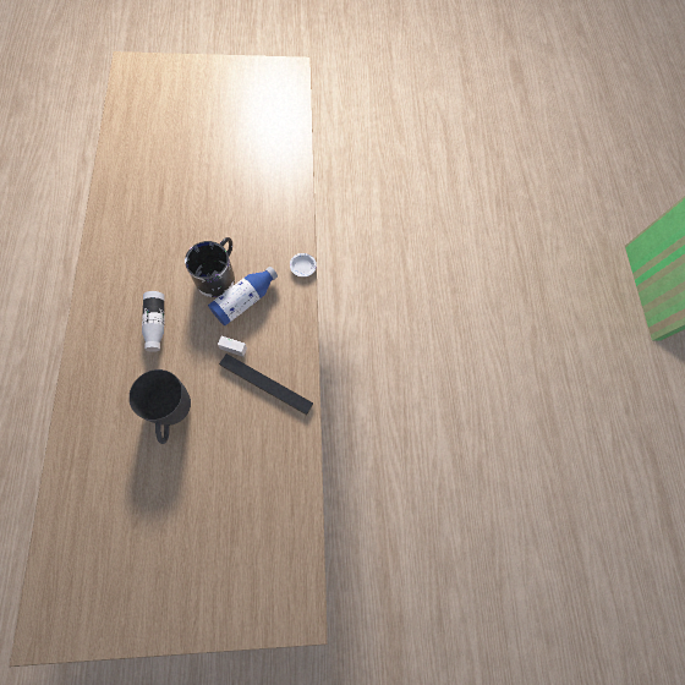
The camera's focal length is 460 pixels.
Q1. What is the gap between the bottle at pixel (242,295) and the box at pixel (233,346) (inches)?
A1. 1.1in

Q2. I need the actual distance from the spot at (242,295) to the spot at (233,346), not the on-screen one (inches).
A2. 4.4in

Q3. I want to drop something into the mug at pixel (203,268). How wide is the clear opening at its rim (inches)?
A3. 3.3in

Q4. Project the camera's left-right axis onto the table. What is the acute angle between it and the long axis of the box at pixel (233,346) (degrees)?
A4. 18 degrees

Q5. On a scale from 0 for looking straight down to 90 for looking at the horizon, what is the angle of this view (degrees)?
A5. 20 degrees

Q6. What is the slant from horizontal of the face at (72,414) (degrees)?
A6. 0 degrees

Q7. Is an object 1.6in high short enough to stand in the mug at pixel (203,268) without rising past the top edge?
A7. Yes

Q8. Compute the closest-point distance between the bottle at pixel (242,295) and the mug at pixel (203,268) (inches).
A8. 0.5in

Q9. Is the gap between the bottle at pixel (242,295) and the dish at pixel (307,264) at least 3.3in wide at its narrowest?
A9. No

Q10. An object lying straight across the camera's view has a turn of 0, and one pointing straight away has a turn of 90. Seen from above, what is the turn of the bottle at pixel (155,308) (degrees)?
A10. 84 degrees

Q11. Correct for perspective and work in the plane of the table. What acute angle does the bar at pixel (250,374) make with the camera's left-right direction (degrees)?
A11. 29 degrees

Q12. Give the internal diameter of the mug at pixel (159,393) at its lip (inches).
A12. 3.8in

